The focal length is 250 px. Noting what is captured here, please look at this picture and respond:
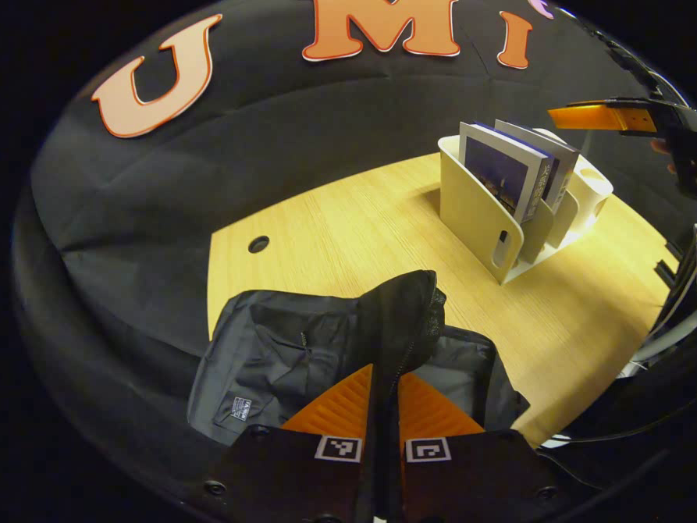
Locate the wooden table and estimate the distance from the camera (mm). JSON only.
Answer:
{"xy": [351, 220], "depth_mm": 566}

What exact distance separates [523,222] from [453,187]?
0.15 meters

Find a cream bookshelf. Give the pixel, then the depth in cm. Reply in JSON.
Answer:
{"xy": [481, 220], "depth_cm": 37.1}

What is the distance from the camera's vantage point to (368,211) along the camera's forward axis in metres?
0.58

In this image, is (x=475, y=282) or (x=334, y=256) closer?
(x=475, y=282)

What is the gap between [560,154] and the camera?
247 mm

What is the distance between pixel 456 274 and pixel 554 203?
0.789ft

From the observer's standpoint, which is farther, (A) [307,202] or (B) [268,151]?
(A) [307,202]

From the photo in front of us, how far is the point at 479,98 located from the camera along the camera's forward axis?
528 millimetres

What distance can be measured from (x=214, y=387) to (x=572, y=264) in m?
0.70

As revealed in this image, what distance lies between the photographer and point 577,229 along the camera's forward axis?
1.276 feet

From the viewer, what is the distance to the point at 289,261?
519mm

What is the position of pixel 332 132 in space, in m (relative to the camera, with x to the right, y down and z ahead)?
(-0.050, -0.358, 0.537)

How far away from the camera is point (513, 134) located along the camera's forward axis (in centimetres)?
31.7

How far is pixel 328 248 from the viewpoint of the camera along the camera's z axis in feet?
1.70

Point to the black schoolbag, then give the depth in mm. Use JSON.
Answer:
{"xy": [273, 361], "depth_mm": 311}

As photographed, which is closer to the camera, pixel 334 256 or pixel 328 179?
pixel 334 256

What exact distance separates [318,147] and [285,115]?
13.8cm

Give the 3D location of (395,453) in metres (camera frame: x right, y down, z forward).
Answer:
(0.013, 0.073, 0.059)

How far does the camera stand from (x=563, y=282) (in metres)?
0.34
